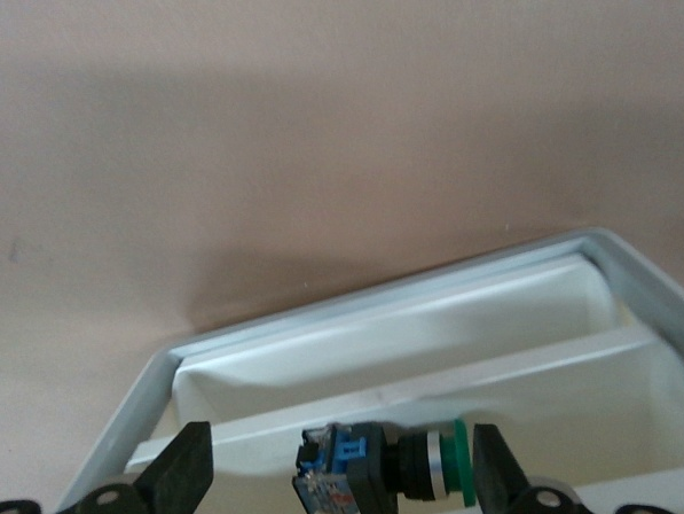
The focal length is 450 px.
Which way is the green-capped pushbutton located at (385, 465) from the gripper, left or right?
Right.
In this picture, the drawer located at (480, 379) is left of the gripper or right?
Right.
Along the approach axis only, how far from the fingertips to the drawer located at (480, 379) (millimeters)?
Approximately 30 mm.
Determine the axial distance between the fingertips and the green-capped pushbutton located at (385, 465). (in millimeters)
Approximately 27 mm.
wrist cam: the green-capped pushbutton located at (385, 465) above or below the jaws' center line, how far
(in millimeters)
Down: 21 mm.
